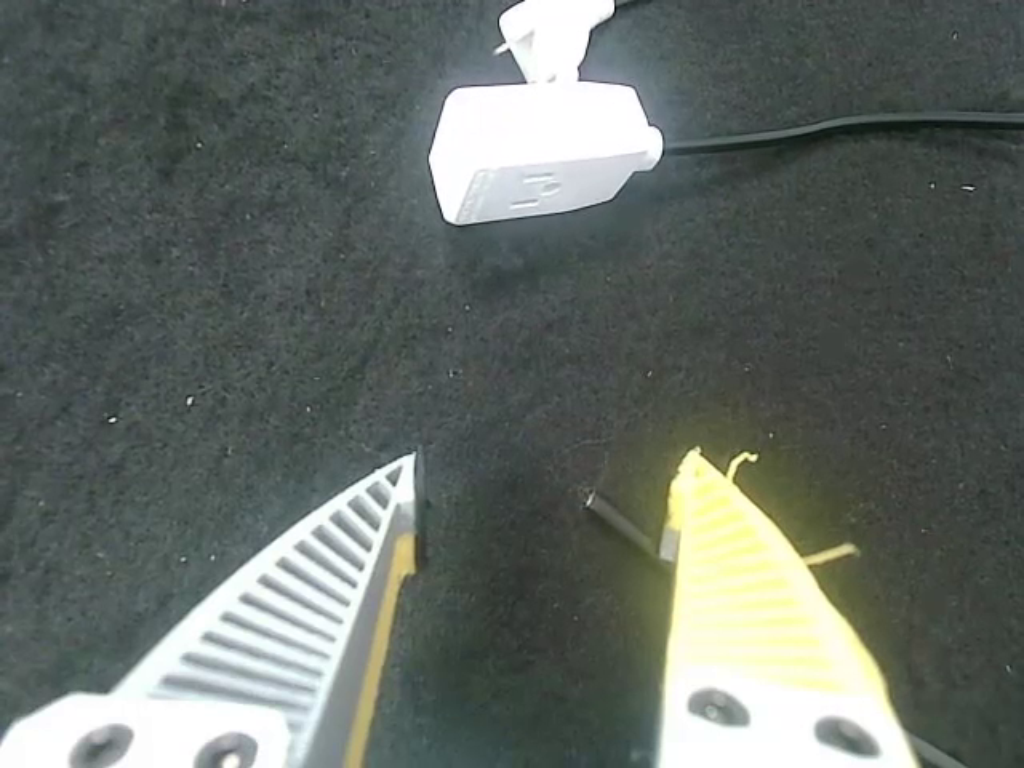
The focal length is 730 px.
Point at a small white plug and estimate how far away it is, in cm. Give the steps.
Location: (520, 151)
Edges: (429, 160), (657, 132)
Size in the image = √((657 − 429)² + (160 − 132)²) = 230 px
Physical size ≈ 5.8 cm
Depth = focal length × physical size ÷ size in the image = 730 × 5.8 ÷ 230 = 18.4 cm
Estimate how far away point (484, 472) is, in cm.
17.7
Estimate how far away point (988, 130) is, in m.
0.242
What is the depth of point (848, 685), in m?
0.082
